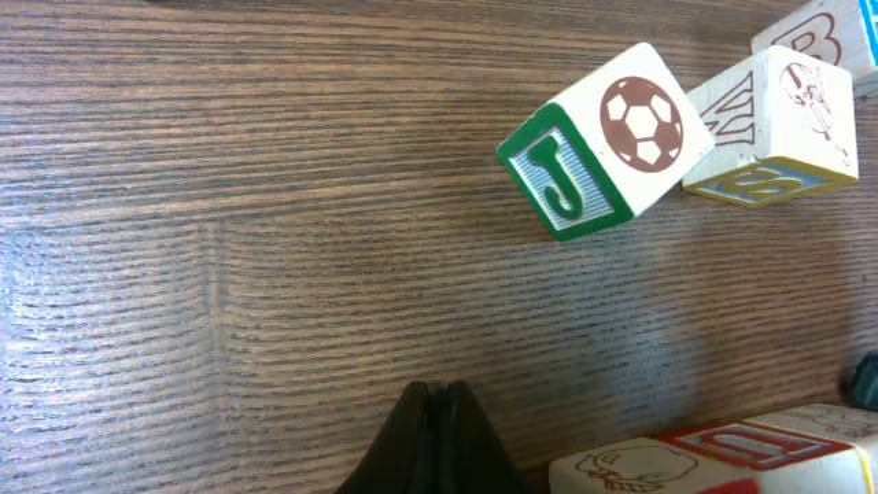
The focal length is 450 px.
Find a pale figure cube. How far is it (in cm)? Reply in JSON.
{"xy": [775, 117], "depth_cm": 10.7}
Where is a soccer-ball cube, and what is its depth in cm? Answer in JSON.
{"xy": [602, 137], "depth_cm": 8.8}
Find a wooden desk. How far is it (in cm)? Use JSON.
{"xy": [275, 206], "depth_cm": 9.7}
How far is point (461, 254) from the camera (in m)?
0.108
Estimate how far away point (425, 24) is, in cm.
11.5
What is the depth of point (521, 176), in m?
0.112
